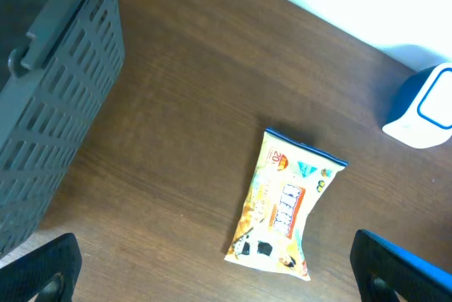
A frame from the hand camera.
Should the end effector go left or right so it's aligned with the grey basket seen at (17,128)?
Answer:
left
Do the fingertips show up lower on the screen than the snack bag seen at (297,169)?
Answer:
yes
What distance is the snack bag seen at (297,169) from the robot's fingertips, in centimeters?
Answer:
36 centimeters
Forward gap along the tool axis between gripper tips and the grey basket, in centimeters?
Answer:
13 centimeters
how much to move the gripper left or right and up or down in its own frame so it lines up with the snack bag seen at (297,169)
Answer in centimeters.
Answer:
right: 12 centimeters / down: 15 centimeters
